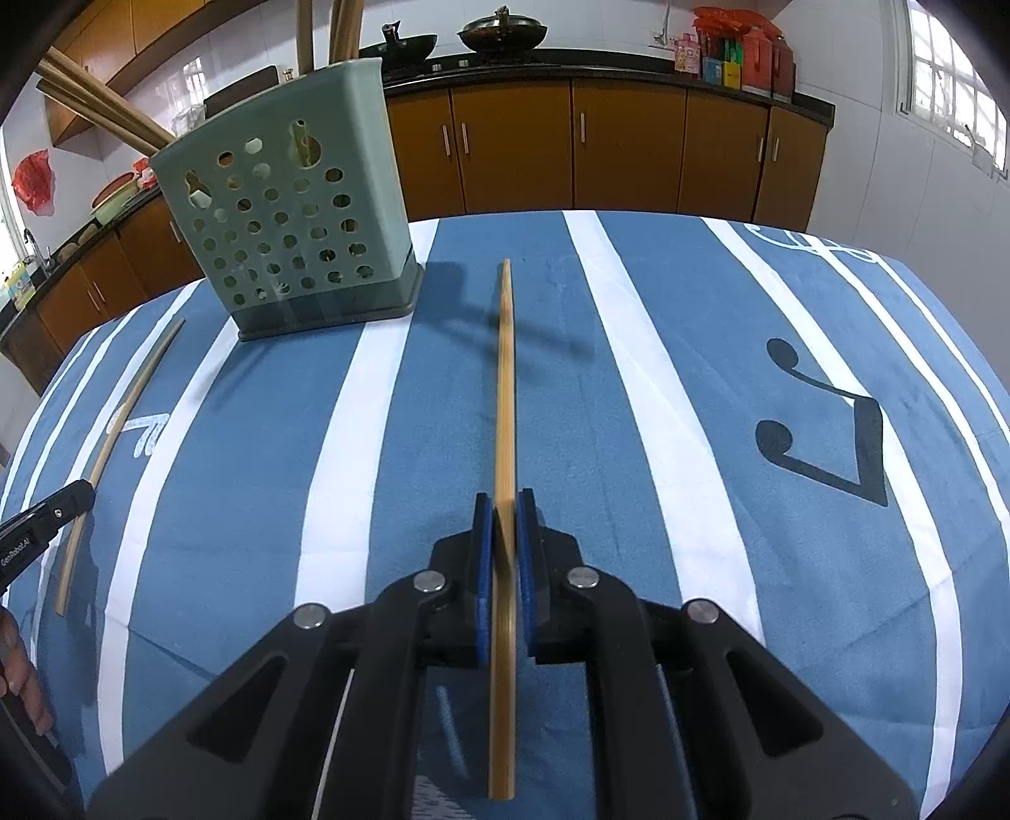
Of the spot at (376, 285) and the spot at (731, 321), the spot at (376, 285) is higher.
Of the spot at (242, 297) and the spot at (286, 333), the spot at (242, 297) is higher.
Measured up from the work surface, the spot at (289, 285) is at 3.3 centimeters.
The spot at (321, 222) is 6.7 centimeters above the work surface.
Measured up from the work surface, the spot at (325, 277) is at 3.3 centimeters.
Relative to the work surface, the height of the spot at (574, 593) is 4.4 centimeters.
